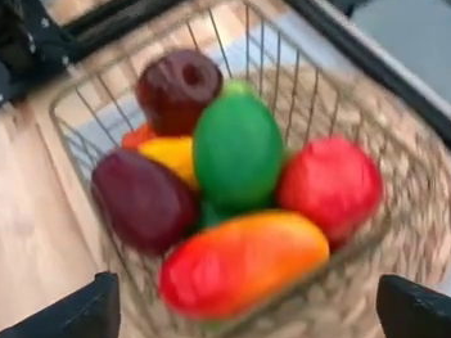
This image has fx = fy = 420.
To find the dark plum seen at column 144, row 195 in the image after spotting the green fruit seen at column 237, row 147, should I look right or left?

Left

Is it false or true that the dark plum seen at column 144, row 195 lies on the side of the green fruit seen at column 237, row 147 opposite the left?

False

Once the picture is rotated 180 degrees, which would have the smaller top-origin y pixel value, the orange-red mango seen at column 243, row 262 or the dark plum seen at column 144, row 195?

The orange-red mango

